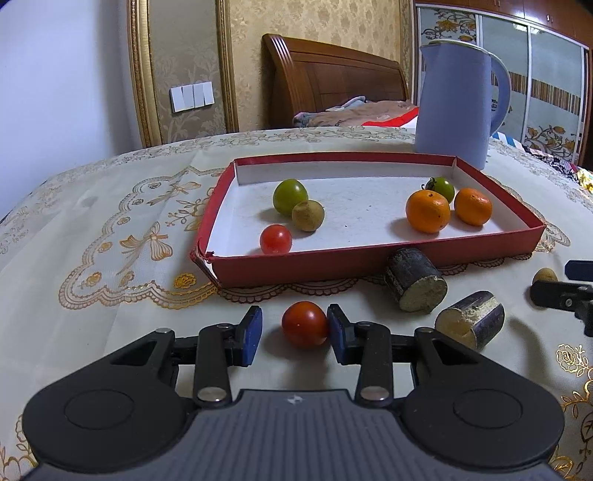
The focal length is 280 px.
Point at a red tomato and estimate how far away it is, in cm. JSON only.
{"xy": [304, 324], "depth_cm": 13.3}
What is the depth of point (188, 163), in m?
0.434
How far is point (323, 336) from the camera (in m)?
0.137
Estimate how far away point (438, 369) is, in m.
0.065
